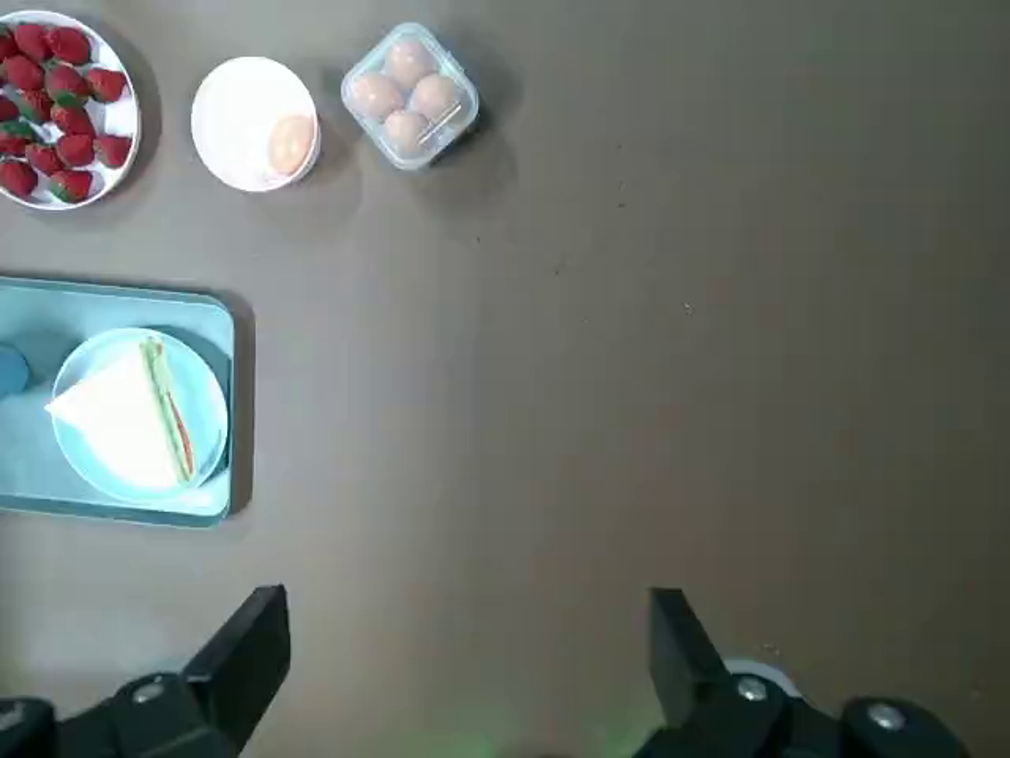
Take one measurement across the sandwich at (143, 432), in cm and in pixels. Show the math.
Physical size: about 13.5 cm
Opposite edges: (100, 369), (179, 486)
Size in the image = sqrt((179 - 100)^2 + (486 - 369)^2) = 141 px
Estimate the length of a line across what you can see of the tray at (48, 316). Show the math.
Physical size: about 25.0 cm
Opposite edges: (106, 516), (123, 288)
Size in the image = sqrt((123 - 106)^2 + (516 - 288)^2) = 229 px
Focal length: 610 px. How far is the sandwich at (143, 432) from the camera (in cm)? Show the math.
Depth = focal length * physical size / size in the image = 610 * 13.5 / 141 = 58.4 cm
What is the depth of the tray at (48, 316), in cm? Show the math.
Depth = focal length * physical size / size in the image = 610 * 25.0 / 229 = 66.6 cm
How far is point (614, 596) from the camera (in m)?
0.66
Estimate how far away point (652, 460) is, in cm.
63.6
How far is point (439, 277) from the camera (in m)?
0.62
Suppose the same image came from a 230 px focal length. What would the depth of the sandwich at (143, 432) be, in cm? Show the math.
Depth = focal length * physical size / size in the image = 230 * 13.5 / 141 = 22.0 cm
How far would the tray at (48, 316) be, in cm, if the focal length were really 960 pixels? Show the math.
Depth = focal length * physical size / size in the image = 960 * 25.0 / 229 = 104.8 cm
